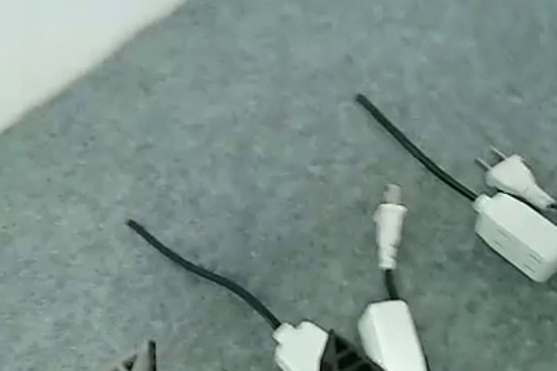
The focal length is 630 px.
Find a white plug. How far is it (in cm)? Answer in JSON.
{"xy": [514, 229], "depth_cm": 36.4}
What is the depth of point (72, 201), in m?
0.45
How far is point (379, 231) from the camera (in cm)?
39.4
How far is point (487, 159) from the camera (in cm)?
41.1
